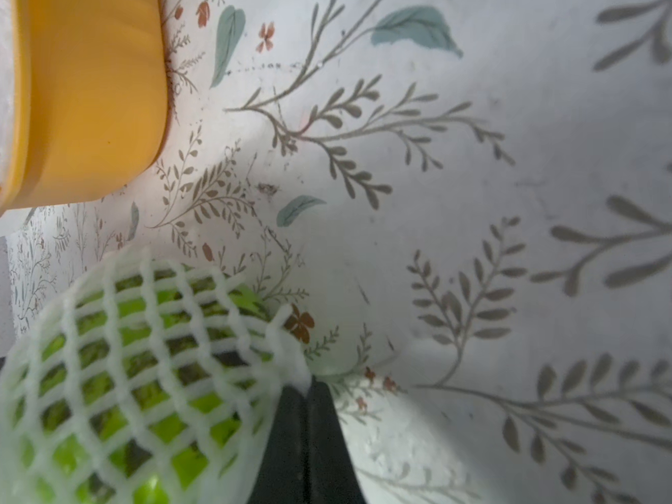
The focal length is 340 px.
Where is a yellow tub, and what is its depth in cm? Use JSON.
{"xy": [92, 98], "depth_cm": 14.9}
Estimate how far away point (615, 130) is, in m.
0.07
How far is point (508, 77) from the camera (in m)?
0.08
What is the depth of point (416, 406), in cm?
9.7
